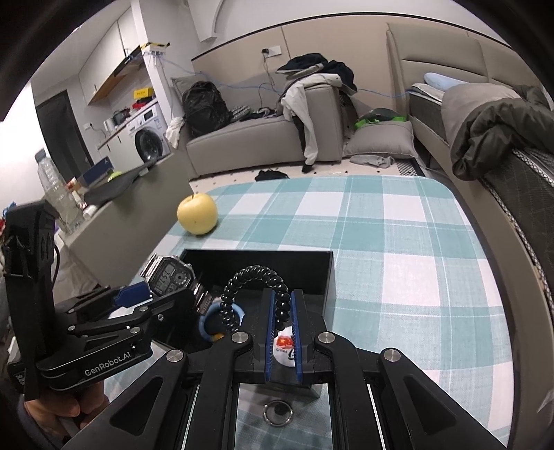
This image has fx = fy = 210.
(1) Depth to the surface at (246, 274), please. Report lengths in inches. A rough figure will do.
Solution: Estimated at 5 inches.
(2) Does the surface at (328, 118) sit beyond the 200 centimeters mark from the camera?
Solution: no
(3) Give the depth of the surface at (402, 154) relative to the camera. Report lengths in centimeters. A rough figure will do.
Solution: Estimated at 107 centimeters.
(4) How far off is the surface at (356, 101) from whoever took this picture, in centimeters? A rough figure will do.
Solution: 143 centimeters from the camera.
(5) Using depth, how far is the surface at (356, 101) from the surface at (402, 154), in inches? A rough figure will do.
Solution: I get 29 inches.
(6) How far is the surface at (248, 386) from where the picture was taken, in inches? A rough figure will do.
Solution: About 7 inches.
